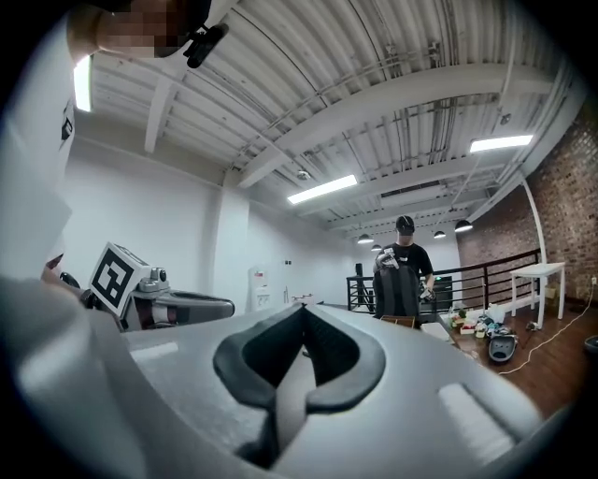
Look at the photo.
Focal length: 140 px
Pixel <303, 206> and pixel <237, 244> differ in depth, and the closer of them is pixel <237, 244>.
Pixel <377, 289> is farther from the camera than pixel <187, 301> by 0.76 meters.
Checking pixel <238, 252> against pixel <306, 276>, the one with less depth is pixel <238, 252>.
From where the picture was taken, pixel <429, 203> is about 3.38 meters away.
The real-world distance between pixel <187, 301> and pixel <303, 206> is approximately 3.88 meters.
